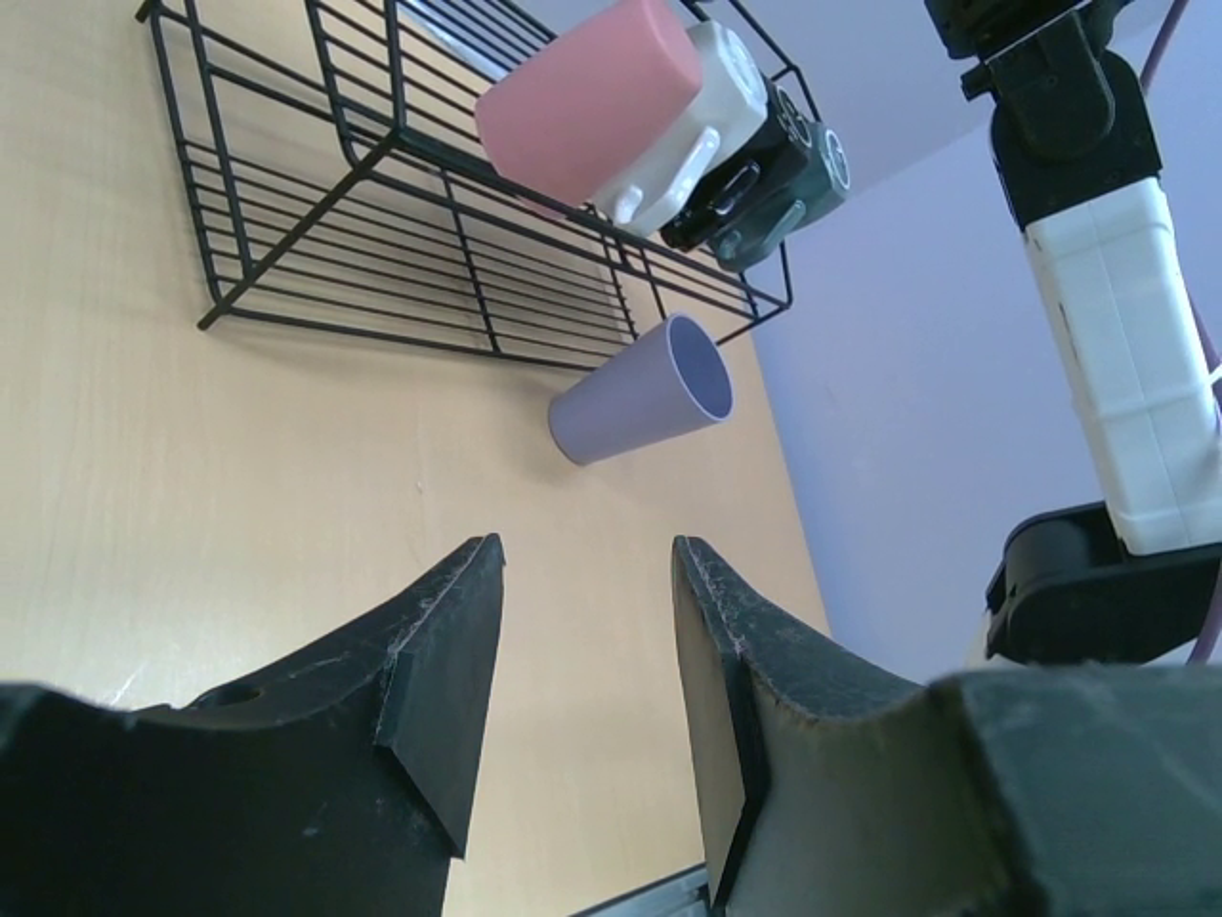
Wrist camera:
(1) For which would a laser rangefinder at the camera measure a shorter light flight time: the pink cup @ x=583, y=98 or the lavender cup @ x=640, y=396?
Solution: The pink cup.
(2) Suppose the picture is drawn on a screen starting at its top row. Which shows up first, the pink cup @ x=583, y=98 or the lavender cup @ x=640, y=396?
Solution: The pink cup.
